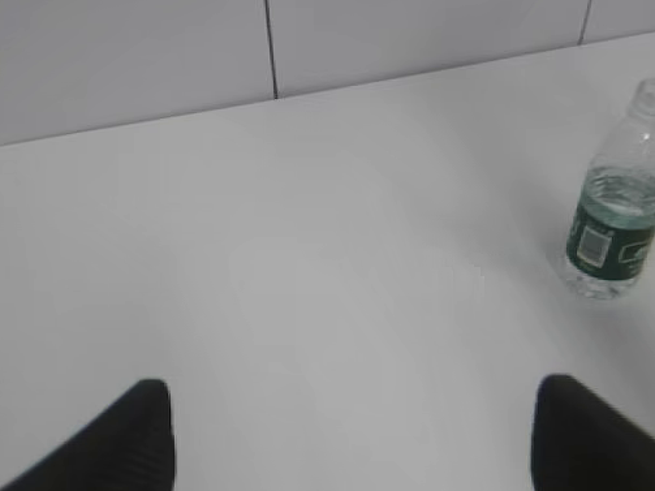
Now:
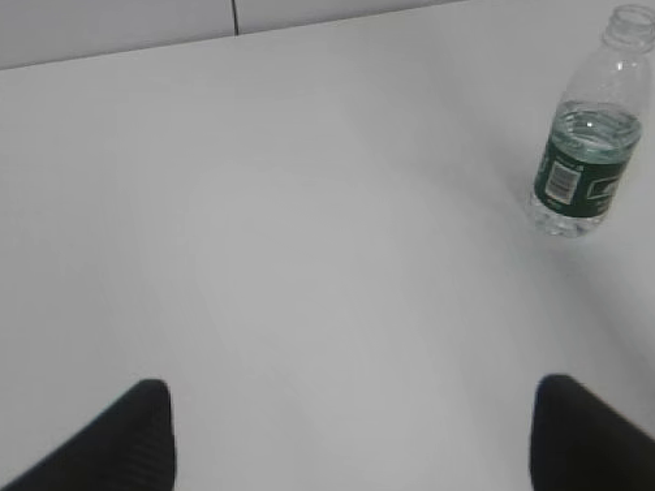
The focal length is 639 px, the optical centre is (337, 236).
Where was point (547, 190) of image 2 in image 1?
[579, 253]
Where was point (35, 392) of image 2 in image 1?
hidden
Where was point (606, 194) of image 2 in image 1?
[637, 258]
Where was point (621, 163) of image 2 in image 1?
[651, 228]
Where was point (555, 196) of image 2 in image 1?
[587, 259]
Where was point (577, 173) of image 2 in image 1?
[608, 238]
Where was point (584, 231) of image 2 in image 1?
[617, 293]
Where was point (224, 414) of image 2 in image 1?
[263, 476]
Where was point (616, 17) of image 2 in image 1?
[641, 90]
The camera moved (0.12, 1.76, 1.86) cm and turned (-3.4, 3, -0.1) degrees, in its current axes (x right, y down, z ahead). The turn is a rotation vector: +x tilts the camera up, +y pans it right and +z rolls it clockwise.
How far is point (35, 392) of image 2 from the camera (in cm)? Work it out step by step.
In image 1: hidden, so can't triangulate
Depth by eye: about 40.9 cm
